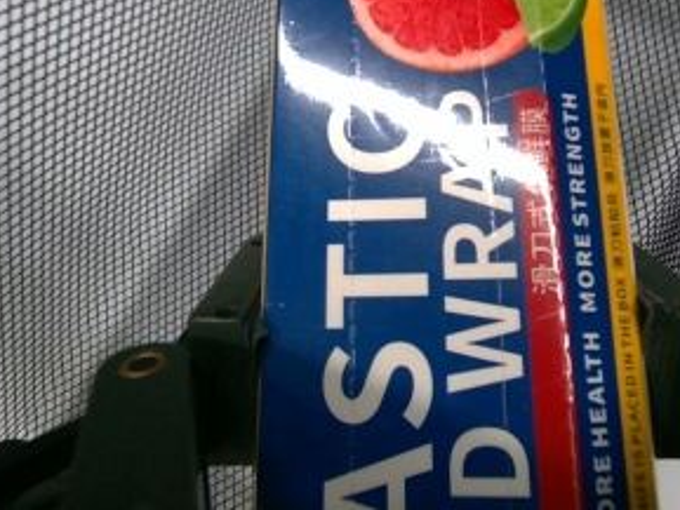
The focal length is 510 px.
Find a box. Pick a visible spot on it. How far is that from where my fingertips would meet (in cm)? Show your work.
Where the fingertips would meet: pixel (430, 257), depth: about 11.2 cm
Box: pixel (434, 299), depth: about 7.4 cm
Ahead = object depth - fingertip depth = 7.4 - 11.2 = -3.8 cm
Right of the fingertips: about -0.2 cm
Down from the fingertips: about 0.4 cm
Straight-line distance = sqrt(ahead^2 + right^2 + down^2) = sqrt((-3.8)^2 + (-0.2)^2 + 0.4^2) = 3.8 cm
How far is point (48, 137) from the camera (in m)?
0.232
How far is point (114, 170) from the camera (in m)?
0.226
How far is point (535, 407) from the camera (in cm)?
7.0
